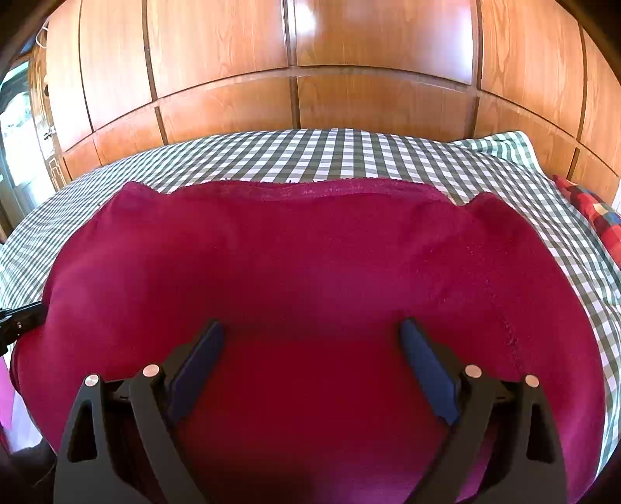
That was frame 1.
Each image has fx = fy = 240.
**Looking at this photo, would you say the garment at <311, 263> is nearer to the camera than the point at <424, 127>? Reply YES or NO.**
YES

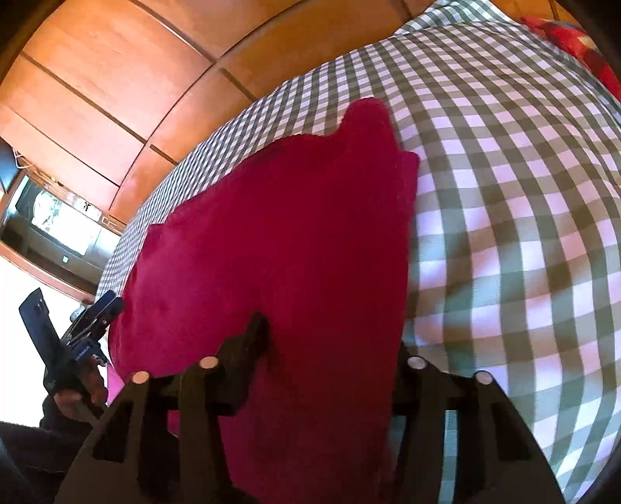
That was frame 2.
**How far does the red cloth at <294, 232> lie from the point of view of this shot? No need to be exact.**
15 centimeters

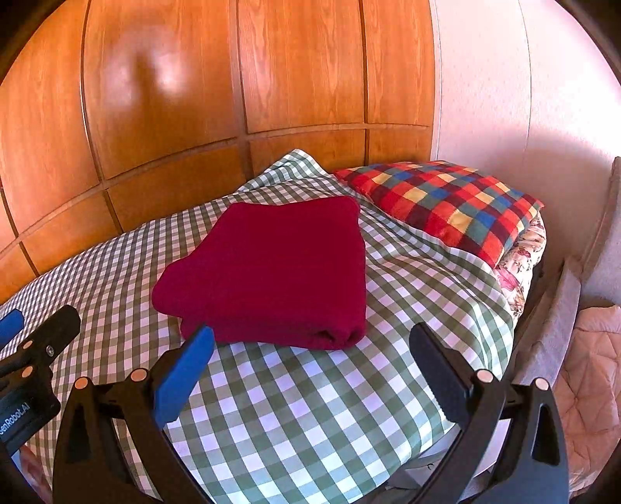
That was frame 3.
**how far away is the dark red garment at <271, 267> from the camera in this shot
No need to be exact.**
25 centimeters

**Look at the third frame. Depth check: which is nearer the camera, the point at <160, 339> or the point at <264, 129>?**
the point at <160, 339>

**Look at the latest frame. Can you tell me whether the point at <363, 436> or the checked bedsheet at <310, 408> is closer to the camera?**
the point at <363, 436>

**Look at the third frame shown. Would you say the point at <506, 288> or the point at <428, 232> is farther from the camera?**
the point at <428, 232>

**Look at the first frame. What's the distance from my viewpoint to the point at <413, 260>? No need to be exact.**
13 centimeters

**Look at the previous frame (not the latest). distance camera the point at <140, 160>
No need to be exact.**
70 centimeters

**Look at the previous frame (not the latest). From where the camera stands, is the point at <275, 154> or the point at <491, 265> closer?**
the point at <491, 265>

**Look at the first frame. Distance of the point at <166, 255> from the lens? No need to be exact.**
14 centimeters

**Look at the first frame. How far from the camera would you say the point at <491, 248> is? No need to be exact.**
13 centimeters

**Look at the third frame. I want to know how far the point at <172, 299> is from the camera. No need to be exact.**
20 centimeters

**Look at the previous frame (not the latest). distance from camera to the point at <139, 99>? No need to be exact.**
47 centimeters

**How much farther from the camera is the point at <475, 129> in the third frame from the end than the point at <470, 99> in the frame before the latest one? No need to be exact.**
25 centimeters

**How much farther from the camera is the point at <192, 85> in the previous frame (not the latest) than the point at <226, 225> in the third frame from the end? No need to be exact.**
31 centimeters

